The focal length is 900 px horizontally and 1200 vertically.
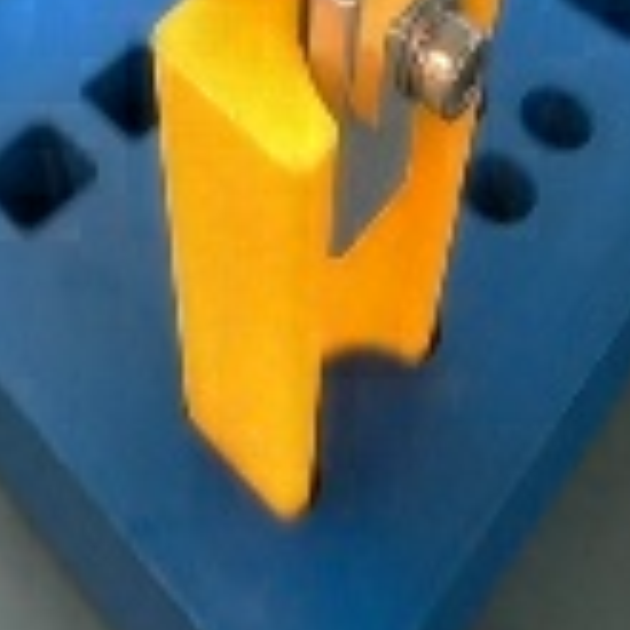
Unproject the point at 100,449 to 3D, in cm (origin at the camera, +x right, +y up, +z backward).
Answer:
(-4.3, -2.0, -17.4)

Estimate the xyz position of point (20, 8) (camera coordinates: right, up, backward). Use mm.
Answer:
(-81, 63, -241)

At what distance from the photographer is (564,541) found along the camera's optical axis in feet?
0.750

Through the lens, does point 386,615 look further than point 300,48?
Yes

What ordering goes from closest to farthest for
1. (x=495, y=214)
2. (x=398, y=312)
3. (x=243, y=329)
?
1. (x=243, y=329)
2. (x=398, y=312)
3. (x=495, y=214)

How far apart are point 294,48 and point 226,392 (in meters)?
0.055

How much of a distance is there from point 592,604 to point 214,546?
0.104m

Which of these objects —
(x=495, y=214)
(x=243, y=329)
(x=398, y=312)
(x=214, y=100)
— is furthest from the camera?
(x=495, y=214)

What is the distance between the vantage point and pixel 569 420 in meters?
0.196

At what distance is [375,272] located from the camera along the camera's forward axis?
17.6 cm

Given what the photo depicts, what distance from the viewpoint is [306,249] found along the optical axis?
128 mm

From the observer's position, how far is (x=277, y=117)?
12.0cm

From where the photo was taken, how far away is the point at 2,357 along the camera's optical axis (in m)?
0.183

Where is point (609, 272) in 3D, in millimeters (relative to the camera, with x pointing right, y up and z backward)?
(66, 7, -207)

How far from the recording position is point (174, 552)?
165 millimetres

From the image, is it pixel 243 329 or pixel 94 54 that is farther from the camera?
pixel 94 54

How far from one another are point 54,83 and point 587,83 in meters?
0.138

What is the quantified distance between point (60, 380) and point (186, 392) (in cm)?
2.8

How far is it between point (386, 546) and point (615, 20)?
0.179 m

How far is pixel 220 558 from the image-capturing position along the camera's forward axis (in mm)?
165

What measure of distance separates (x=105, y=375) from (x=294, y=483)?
0.046 meters

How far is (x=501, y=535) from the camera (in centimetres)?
18.7

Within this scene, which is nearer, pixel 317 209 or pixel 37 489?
pixel 317 209
